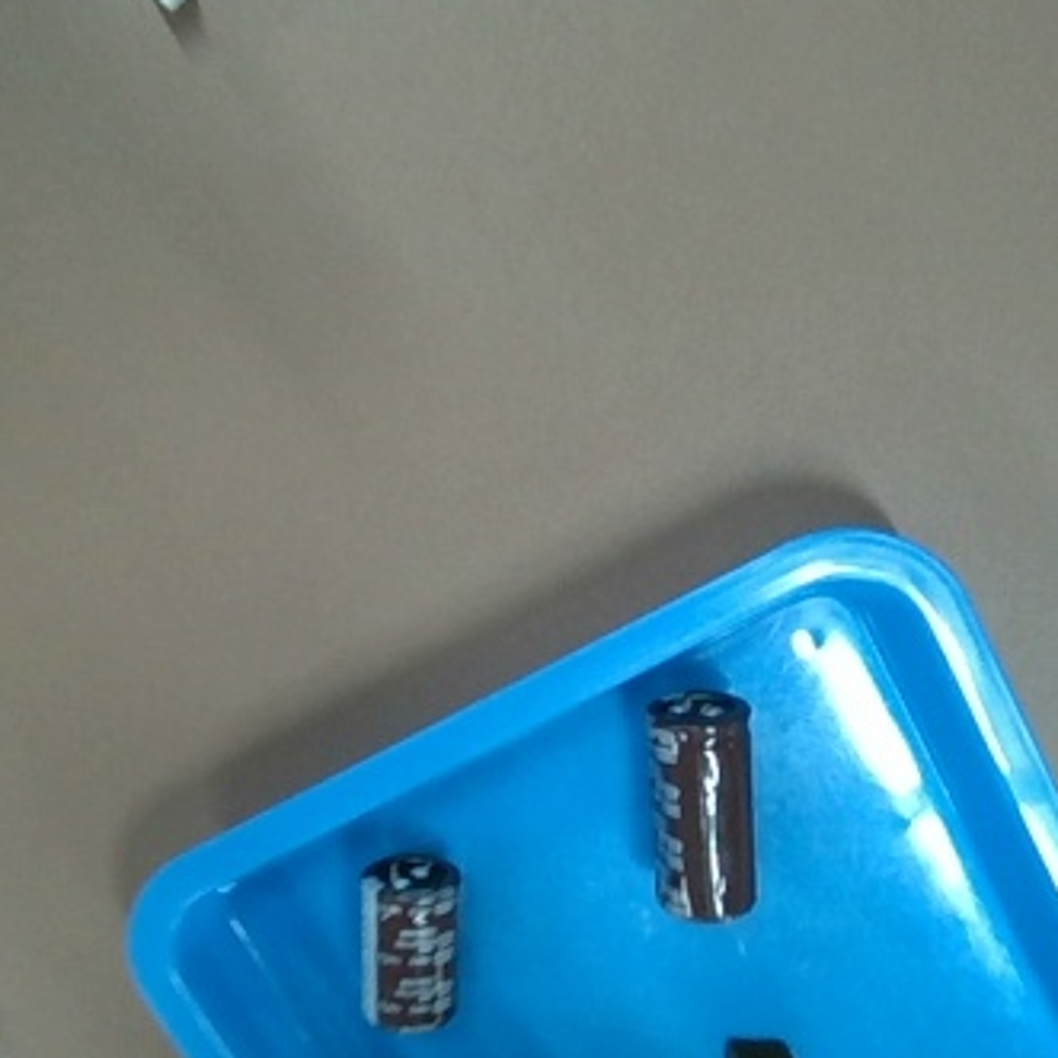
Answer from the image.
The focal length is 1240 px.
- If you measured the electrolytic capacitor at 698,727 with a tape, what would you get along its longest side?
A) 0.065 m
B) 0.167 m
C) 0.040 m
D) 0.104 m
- A)
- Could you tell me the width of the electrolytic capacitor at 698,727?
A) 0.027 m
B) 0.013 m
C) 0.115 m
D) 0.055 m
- A)
